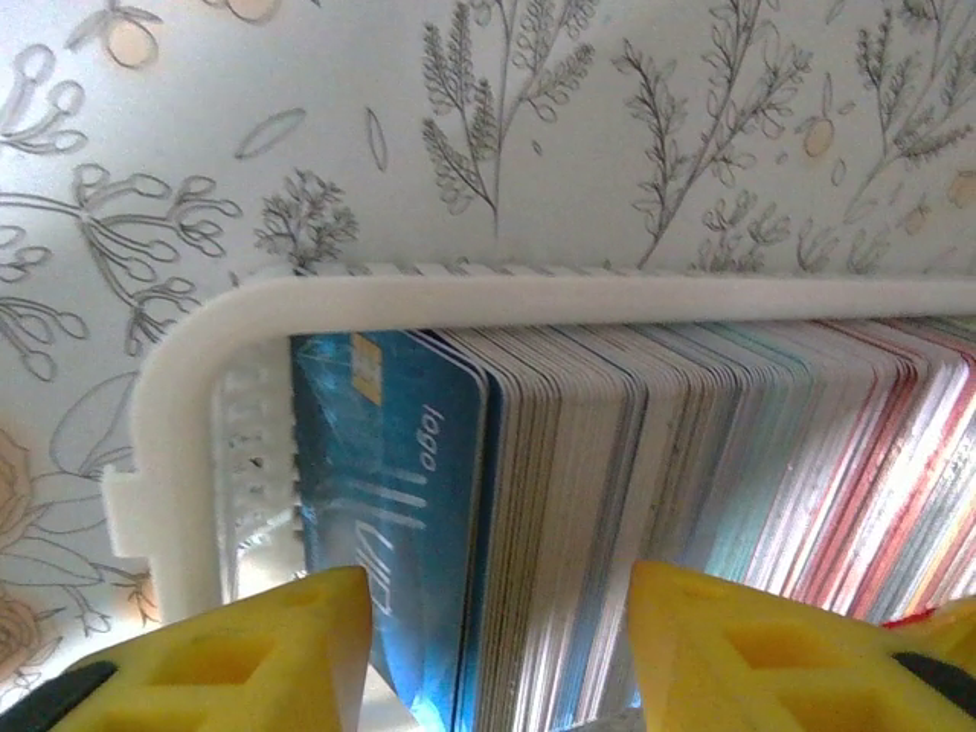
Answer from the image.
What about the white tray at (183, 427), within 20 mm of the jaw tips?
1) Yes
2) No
2

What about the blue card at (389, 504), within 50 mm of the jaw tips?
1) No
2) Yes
2

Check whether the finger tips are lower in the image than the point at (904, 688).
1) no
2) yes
1

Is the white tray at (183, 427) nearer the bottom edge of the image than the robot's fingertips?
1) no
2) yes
1

